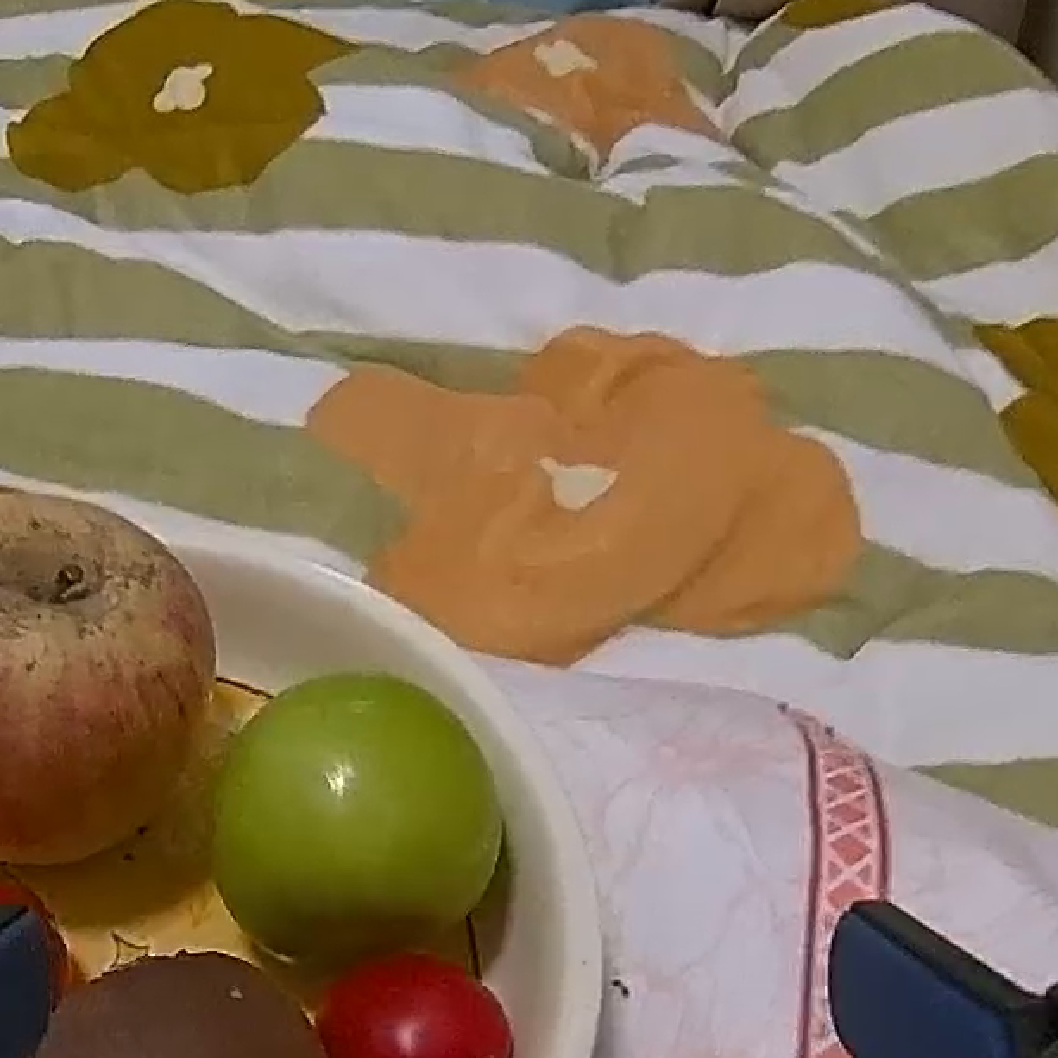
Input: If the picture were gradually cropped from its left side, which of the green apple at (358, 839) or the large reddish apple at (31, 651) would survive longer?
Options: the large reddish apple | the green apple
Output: the green apple
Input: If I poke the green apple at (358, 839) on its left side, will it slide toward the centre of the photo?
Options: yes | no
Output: yes
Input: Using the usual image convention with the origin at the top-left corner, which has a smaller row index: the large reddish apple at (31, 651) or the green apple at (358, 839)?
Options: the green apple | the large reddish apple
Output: the large reddish apple
